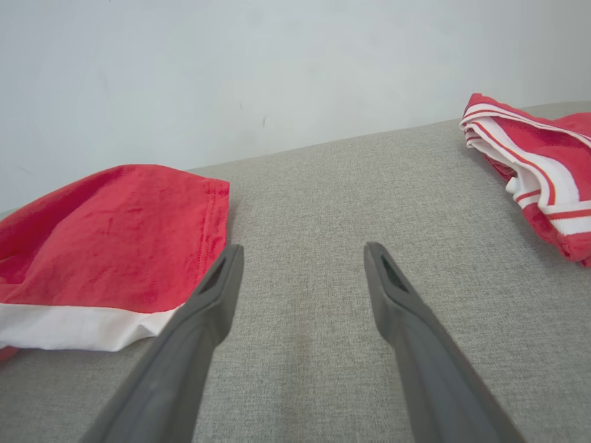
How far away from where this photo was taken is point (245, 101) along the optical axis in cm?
57.4

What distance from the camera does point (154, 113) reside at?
0.60m

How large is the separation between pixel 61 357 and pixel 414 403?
232 mm

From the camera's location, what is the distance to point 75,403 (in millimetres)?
169

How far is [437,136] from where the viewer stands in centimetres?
33.8

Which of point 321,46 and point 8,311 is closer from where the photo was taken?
point 8,311

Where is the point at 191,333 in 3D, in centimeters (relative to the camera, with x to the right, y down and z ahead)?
(-2.5, 2.7, 7.3)

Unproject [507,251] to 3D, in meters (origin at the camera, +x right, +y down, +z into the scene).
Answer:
(0.131, 0.018, 0.176)

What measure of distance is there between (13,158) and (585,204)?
3.134 feet

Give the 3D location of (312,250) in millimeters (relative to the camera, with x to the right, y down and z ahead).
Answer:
(12, 21, 219)

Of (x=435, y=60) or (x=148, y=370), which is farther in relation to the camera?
(x=435, y=60)

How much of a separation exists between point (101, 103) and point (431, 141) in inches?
23.79

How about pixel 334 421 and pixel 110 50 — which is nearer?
pixel 334 421

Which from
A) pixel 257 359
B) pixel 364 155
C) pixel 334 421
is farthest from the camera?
pixel 364 155

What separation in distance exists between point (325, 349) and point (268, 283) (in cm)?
6.4

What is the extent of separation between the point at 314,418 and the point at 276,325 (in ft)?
0.18

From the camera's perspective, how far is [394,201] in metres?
0.24

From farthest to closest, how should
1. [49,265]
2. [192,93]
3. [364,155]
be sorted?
[192,93] > [364,155] > [49,265]

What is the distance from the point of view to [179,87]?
1.885 ft

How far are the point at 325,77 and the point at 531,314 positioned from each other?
0.50 m

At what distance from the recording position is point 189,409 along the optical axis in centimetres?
6.3

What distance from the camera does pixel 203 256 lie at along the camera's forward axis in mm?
224

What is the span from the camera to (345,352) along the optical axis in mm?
152
